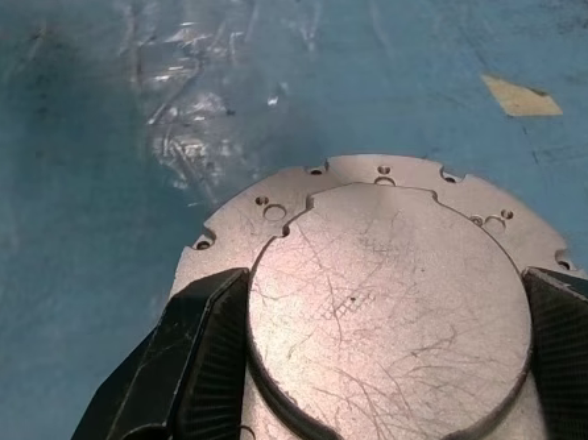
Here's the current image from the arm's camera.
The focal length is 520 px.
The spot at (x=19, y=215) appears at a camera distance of 175 mm.
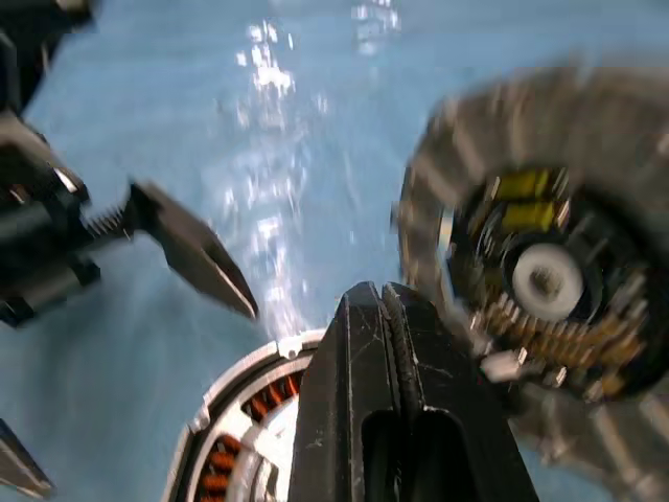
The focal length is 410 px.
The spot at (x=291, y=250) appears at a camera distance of 223 mm.
